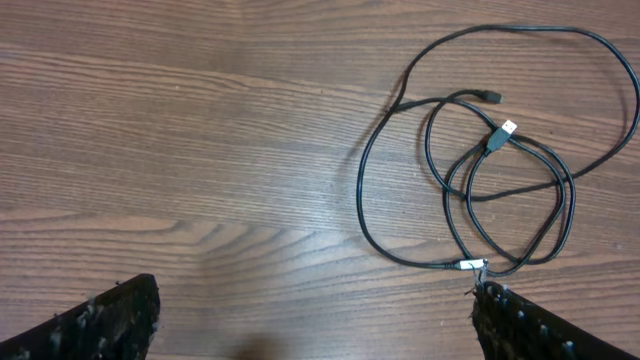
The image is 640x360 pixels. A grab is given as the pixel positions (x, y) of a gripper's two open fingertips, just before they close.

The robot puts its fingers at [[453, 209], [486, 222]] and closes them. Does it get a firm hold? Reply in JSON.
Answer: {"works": false, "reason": "slips"}

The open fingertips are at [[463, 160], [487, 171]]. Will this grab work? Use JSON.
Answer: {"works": true}

